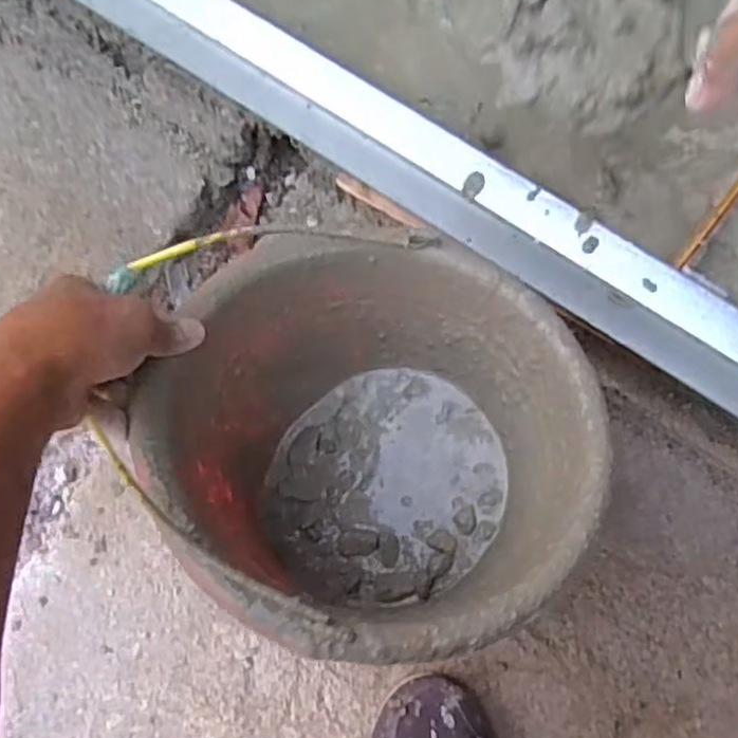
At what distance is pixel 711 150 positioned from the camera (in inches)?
20.73

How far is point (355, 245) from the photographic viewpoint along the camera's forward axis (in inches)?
19.37

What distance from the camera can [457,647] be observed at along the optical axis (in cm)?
37.1

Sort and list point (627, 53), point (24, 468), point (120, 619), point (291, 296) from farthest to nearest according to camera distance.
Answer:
point (120, 619), point (291, 296), point (627, 53), point (24, 468)

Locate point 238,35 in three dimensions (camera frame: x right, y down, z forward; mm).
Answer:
(-93, -236, 575)

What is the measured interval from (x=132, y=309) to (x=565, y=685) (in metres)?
0.45

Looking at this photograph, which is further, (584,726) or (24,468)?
(584,726)

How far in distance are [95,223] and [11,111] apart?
0.16 metres

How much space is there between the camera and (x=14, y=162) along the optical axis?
76.2 centimetres

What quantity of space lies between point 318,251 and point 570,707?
16.58 inches

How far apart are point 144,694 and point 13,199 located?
49.7cm

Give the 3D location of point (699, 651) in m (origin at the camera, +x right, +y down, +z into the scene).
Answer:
(0.282, 0.242, 0.546)

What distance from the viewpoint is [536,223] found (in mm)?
501

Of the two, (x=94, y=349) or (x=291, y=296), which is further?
(x=291, y=296)

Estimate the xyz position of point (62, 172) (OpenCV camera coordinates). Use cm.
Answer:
(-29.9, -18.2, 75.5)

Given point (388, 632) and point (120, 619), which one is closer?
point (388, 632)

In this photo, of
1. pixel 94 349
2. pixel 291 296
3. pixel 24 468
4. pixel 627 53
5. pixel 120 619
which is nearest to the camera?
pixel 24 468

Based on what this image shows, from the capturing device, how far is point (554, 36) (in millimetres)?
431

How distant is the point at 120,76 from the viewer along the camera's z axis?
77.6cm

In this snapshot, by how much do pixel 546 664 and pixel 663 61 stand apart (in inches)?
17.58

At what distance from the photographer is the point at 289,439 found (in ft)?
2.00

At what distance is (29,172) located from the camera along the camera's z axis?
2.483ft

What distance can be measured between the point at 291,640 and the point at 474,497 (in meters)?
0.22
